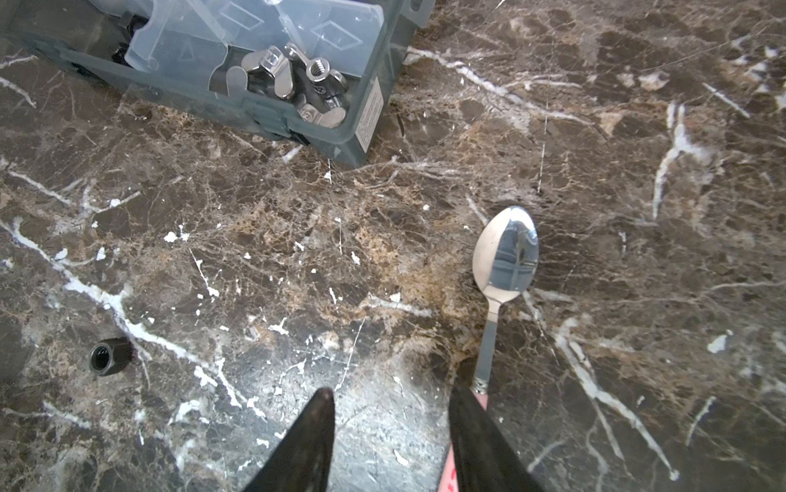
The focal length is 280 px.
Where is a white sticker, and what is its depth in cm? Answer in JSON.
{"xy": [375, 111], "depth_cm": 17.3}
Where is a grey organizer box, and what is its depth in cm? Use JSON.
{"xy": [66, 31], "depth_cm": 26.5}
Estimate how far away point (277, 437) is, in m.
0.173
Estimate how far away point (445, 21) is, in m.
0.203
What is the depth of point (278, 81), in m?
0.198
